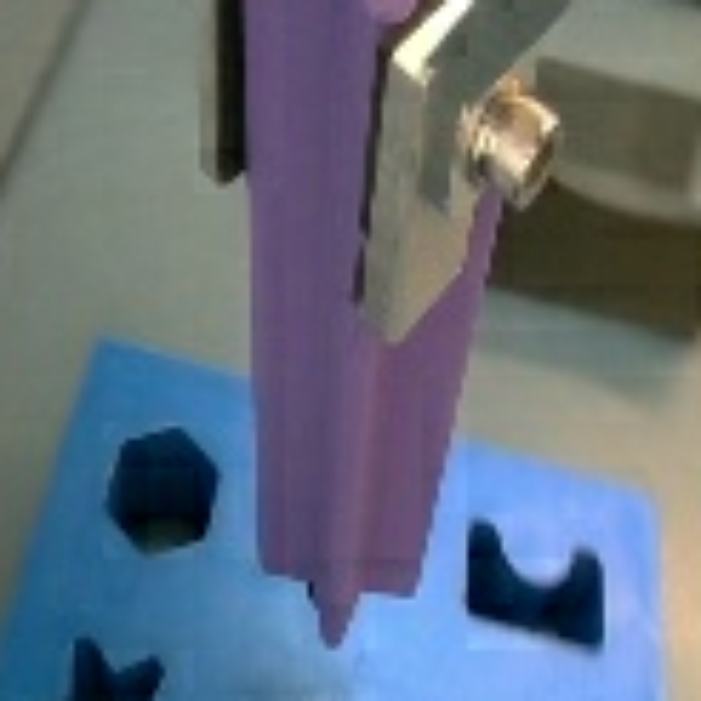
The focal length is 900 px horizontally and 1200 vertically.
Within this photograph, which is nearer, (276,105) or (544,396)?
(276,105)

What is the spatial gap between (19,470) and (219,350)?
4.05 inches

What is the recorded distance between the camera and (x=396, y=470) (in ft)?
0.628

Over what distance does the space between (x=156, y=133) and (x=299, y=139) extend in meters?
0.367

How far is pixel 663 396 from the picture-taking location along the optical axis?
45.7 cm

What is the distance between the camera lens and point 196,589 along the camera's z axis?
1.035ft

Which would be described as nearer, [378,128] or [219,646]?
[378,128]

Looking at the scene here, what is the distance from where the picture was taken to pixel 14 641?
0.296 m

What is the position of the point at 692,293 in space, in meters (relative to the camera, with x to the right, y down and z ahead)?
(0.167, -0.021, 0.456)

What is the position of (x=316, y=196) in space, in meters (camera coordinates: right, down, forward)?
(-0.006, -0.019, 0.152)

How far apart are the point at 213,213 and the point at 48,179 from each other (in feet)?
0.294

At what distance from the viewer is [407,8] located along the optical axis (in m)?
0.121

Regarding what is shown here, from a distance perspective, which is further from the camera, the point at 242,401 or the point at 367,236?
the point at 242,401

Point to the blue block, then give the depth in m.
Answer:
(196, 618), 0.311 m

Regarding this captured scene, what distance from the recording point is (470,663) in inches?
12.53

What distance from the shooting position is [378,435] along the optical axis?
0.597 ft

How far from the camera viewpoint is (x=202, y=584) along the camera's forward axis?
12.46 inches

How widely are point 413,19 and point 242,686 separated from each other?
0.221m
